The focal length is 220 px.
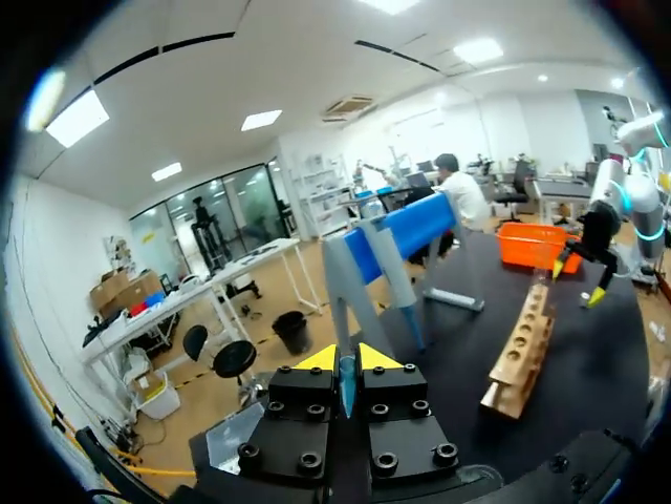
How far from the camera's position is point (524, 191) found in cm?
214.4

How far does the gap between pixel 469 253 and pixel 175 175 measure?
5.506 metres

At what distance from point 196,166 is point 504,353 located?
5.533 metres

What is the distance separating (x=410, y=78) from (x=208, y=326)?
15.828ft

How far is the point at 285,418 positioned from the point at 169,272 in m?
5.983

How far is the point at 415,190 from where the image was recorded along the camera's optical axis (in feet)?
4.679

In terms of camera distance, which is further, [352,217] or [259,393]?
[352,217]

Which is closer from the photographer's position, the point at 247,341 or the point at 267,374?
the point at 247,341

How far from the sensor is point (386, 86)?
2.913 m

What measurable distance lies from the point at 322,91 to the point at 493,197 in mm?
2940

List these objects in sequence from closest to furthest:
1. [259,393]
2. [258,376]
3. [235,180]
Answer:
[259,393], [258,376], [235,180]

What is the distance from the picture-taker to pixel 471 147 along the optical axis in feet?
13.874

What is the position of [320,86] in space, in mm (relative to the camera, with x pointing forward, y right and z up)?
(2467, -382, 2557)

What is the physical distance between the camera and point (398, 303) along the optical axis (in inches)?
10.97

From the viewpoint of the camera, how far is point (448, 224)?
38.5cm

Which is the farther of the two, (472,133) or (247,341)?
(472,133)

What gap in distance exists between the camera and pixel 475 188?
173.0cm

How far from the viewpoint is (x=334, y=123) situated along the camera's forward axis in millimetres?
4482

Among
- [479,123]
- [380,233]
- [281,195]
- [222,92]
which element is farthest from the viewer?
[281,195]

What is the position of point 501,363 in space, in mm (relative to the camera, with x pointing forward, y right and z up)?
(217, 202, -131)

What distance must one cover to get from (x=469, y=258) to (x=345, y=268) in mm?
303

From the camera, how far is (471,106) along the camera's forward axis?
3632 millimetres

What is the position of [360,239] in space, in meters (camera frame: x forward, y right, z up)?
(0.275, 0.017, 0.029)
